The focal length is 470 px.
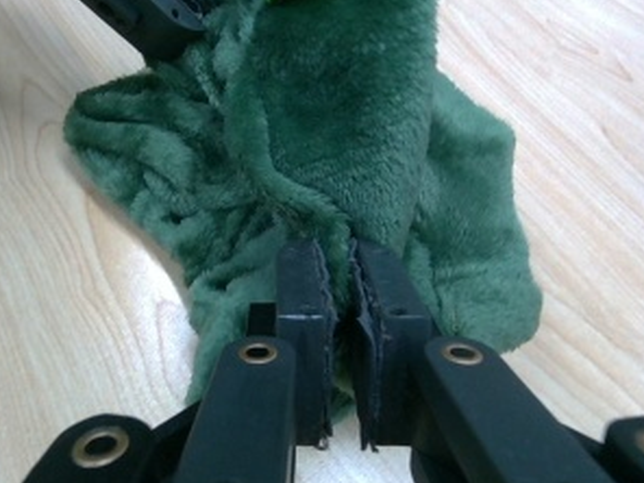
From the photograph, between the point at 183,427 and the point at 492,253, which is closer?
the point at 183,427

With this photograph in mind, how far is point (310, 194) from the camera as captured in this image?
0.346 ft

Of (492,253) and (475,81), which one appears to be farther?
(475,81)

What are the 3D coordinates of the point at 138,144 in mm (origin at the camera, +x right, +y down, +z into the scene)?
(-65, -34, 164)

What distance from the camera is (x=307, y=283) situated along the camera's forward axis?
0.086 m

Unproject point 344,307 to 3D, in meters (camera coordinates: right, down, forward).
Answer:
(0.004, 0.013, 0.091)

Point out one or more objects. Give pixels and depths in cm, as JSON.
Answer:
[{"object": "cloth", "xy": [344, 118], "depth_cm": 11.0}]

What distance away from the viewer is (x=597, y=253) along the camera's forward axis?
20.4 cm

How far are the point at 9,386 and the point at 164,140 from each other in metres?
0.093

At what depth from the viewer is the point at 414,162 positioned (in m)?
0.108

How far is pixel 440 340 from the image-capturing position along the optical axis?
0.074 m

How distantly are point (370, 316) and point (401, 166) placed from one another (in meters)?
0.039

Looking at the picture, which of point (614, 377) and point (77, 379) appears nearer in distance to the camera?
point (77, 379)

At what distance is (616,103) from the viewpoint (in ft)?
0.858

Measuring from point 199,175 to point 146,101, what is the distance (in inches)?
1.37

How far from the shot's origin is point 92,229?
170 millimetres

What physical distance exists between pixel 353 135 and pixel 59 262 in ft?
0.384

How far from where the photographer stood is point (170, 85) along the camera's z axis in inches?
6.56
